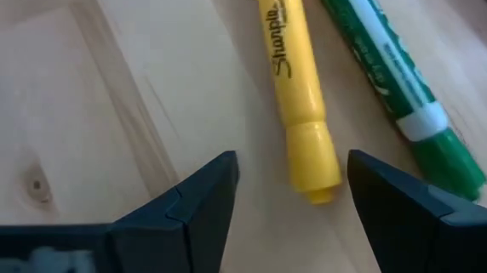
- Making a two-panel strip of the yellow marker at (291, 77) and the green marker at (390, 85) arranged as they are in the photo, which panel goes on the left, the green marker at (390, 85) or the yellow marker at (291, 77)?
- The yellow marker.
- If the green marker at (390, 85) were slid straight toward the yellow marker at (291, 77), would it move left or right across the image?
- Left.
